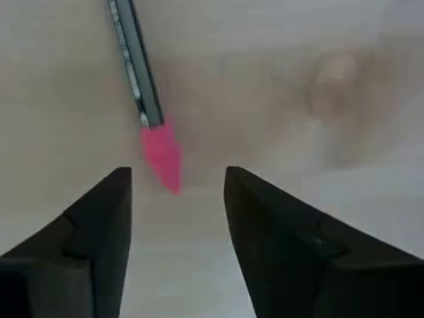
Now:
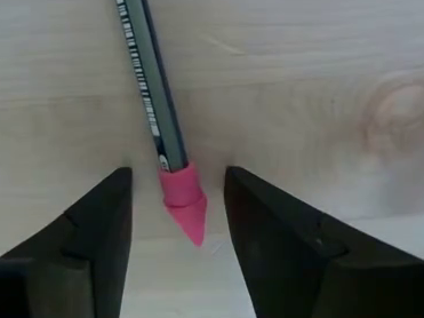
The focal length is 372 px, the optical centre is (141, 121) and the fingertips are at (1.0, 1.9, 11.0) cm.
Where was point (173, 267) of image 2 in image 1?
[154, 214]
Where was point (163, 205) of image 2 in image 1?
[143, 157]
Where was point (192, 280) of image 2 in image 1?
[172, 226]
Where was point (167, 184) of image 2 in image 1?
[147, 139]
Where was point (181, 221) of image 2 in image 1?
[159, 169]
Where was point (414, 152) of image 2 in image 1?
[349, 114]
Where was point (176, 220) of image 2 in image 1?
[155, 171]
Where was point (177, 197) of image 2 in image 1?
[156, 149]
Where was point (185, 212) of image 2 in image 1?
[163, 165]
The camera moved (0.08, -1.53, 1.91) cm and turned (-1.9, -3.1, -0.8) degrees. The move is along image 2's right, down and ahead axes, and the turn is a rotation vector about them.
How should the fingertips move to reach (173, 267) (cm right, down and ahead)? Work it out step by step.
Match in image 1: (154, 214)
Lens distortion: small
With the camera's turn undone = (154, 214) rotated by (1.9, 3.1, 0.8) degrees = (173, 202)
Parallax in y = 202 - 267 = -65 px
Pixels from centre = 202 - 121 = 81 px
Depth = (focal length * move down - pixels from centre * move ahead) / parallax = (372 * (-1.53) - 81 * 1.91) / (-65) = (-569.16 - 154.71) / (-65) = -723.87 / (-65) = 11.1 cm
Right of the camera = (x - centre x) * depth / focal length = (173 - 141) * 11.1 / 372 = 1.0 cm
Down from the camera = (y - centre y) * depth / focal length = (267 - 121) * 11.1 / 372 = 4.4 cm
Offset = (right, down, depth) - fingertips = (1.0, 4.4, 11.1) - (1.0, 1.9, 11.0) = (0.0, 2.5, 0.1) cm
Between the fingers? no
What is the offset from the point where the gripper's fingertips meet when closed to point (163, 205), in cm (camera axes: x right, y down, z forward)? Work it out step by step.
Match in image 1: (143, 157)
Lens distortion: small
With the camera's turn undone = (143, 157) rotated by (1.9, 3.1, 0.8) degrees = (163, 145)
Parallax in y = 145 - 205 = -60 px
Pixels from centre = 145 - 121 = 24 px
Depth = (focal length * move down - pixels from centre * move ahead) / parallax = (372 * (-1.53) - 24 * 1.91) / (-60) = (-569.16 - 45.84) / (-60) = -615 / (-60) = 10.2 cm
Right of the camera = (x - centre x) * depth / focal length = (163 - 141) * 10.2 / 372 = 0.6 cm
Down from the camera = (y - centre y) * depth / focal length = (205 - 121) * 10.2 / 372 = 2.3 cm
Offset = (right, down, depth) - fingertips = (0.6, 2.3, 10.2) - (1.0, 1.9, 11.0) = (-0.4, 0.4, -0.8) cm
Between the fingers? yes
